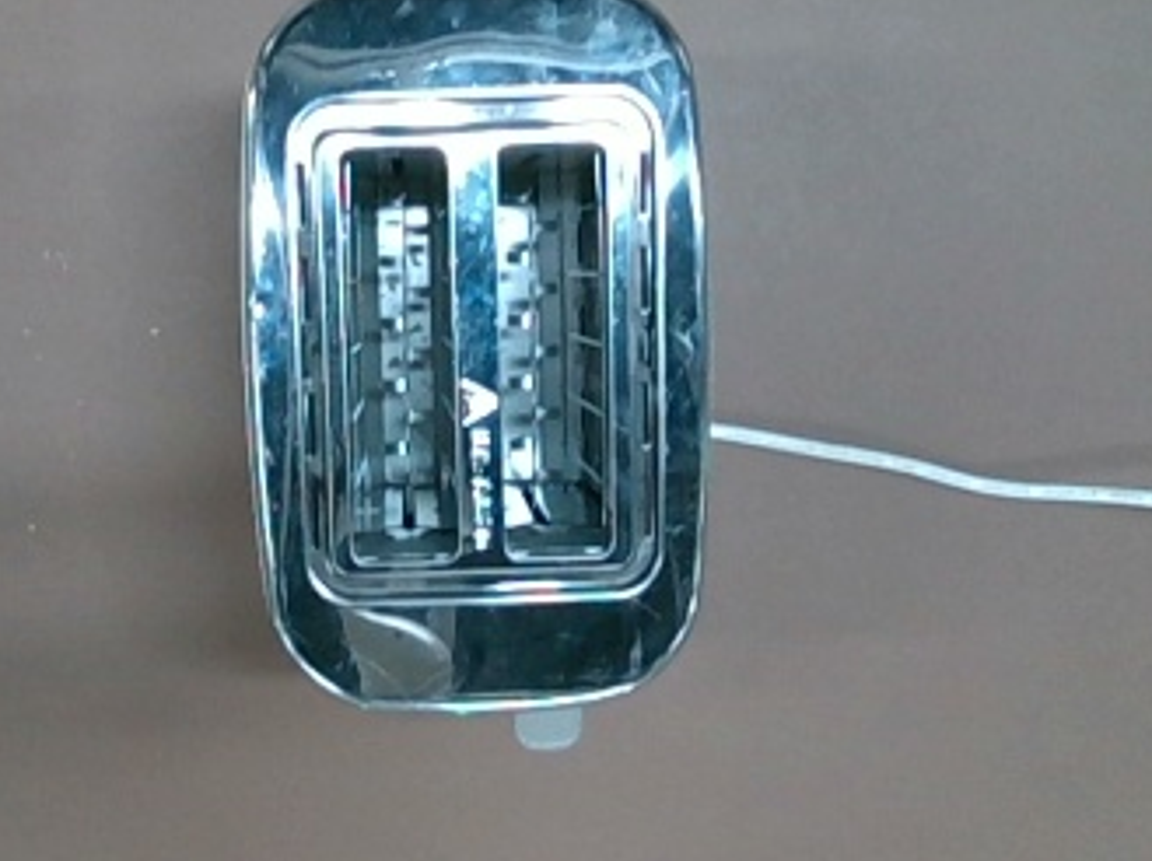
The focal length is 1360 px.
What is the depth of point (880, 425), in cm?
62.3
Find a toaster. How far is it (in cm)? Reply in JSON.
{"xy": [470, 344], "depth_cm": 45.9}
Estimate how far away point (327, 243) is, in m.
0.442
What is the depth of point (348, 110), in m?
0.434
